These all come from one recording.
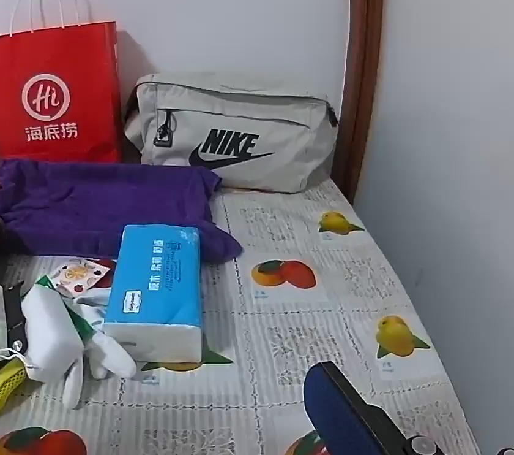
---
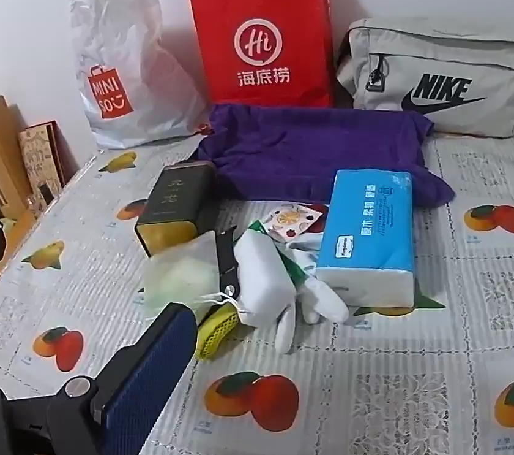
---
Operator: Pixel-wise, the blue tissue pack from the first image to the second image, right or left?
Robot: right
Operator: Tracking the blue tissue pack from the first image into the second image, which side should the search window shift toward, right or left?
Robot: right
